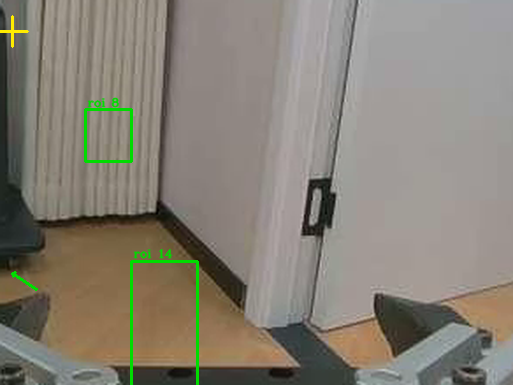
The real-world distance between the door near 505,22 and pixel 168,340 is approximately 1.01m.
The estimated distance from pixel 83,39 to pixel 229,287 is 0.72m.
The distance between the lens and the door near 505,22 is 1.56m.
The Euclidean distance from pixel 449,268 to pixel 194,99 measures 0.74m.
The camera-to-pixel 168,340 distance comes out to 1.42m.
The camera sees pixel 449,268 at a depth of 1.70m.
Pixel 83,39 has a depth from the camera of 1.71m.
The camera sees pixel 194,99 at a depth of 1.73m.
